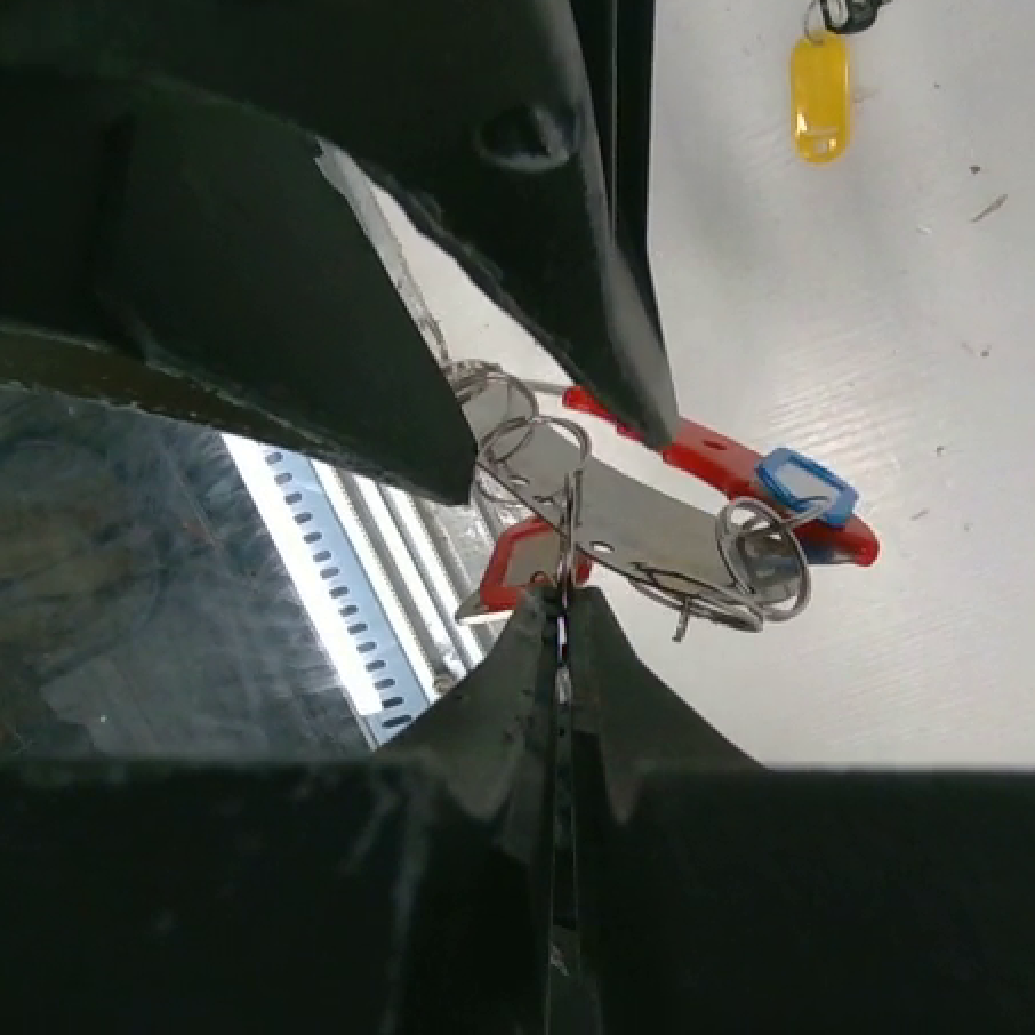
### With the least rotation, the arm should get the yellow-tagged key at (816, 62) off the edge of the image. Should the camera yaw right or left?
left

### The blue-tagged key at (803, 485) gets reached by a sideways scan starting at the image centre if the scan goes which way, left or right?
right

